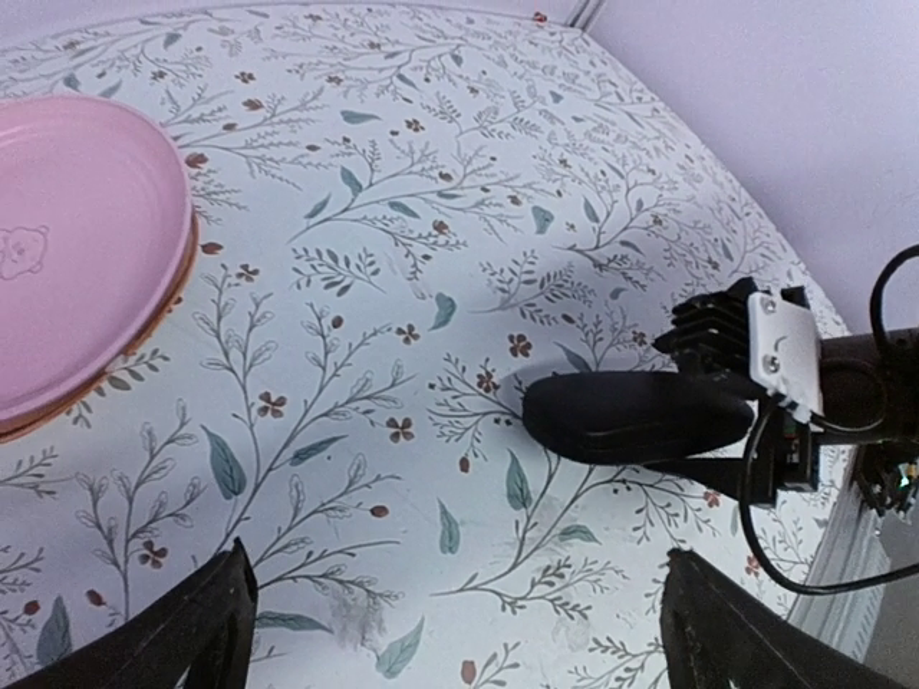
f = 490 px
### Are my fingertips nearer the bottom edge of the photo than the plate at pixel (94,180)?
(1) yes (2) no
(1)

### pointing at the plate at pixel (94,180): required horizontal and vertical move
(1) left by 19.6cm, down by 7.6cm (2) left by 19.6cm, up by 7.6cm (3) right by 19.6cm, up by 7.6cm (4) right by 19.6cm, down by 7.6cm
(2)

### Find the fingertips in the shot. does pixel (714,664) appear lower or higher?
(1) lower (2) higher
(1)

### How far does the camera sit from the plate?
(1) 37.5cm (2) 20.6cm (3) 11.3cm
(2)

